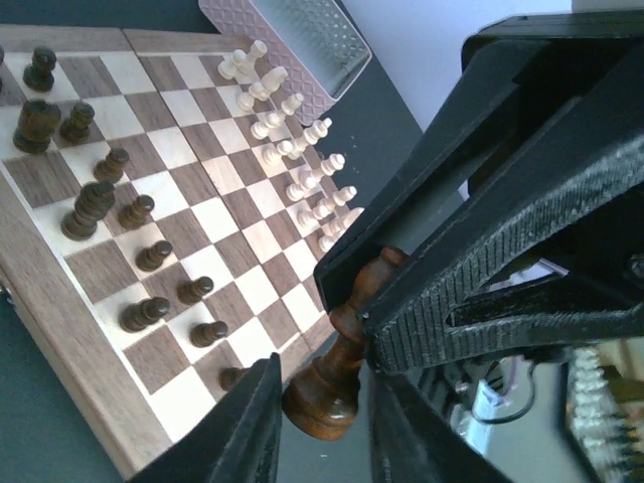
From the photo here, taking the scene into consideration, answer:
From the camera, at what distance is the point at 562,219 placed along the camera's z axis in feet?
0.227

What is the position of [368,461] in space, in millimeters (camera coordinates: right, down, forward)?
(40, 192, 347)

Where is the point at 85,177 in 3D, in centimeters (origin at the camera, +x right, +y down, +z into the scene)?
(-14.6, -4.1, 23.9)

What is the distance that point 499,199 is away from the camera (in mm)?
70

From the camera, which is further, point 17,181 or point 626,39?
point 17,181

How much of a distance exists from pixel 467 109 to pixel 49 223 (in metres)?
0.226

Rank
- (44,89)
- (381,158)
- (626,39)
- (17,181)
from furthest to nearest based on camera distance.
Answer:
1. (381,158)
2. (44,89)
3. (17,181)
4. (626,39)

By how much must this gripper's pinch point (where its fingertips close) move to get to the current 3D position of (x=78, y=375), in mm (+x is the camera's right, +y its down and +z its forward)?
(-127, 35, 107)

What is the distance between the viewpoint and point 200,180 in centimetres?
29.7

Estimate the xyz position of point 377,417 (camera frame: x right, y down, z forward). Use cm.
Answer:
(1.1, 3.5, 8.0)

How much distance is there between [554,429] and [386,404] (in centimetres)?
73.0

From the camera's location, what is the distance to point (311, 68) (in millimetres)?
507

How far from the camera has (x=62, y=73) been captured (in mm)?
251

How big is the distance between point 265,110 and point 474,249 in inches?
13.62

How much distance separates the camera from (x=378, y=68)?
2.139ft

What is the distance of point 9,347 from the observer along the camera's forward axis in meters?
0.206

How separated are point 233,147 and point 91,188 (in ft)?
0.518

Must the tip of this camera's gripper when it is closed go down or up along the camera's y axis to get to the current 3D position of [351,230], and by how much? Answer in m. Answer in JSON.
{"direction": "up", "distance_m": 0.036}

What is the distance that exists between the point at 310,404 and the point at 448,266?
1.56 inches

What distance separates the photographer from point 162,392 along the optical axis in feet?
0.746

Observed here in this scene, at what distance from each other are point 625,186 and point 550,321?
0.105 feet

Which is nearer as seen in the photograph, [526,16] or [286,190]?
[526,16]

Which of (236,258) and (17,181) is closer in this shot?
(17,181)

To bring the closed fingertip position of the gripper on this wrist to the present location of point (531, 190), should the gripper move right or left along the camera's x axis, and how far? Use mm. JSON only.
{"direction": "right", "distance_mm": 35}

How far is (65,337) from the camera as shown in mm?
205

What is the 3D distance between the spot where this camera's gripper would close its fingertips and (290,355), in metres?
0.211

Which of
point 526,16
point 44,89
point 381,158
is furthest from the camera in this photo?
point 381,158
